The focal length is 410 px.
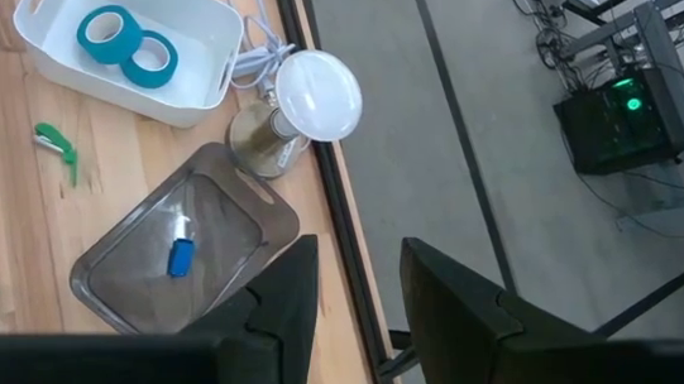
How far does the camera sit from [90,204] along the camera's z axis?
16.38 inches

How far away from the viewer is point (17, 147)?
391mm

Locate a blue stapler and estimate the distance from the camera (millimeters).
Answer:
(180,258), 429 millimeters

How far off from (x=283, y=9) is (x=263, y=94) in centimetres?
14.7

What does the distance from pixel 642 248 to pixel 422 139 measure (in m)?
1.98

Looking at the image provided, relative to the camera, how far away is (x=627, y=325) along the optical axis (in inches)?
100.53

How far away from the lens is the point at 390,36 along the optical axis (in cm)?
209.3

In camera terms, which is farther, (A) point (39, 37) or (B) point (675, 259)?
(B) point (675, 259)

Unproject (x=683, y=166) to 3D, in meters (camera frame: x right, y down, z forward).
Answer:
(2.139, -0.165, 2.655)

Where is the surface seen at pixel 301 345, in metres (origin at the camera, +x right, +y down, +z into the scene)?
(-0.008, 0.029, 0.078)

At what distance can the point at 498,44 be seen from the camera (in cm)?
261.2

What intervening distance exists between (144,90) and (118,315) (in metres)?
0.25

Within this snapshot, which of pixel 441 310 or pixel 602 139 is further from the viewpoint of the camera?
pixel 602 139

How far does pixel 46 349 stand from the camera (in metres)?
0.03

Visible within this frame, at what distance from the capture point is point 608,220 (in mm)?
2751

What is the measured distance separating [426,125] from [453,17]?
0.83 meters

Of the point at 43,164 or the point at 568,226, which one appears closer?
the point at 43,164

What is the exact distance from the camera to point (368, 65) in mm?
1957
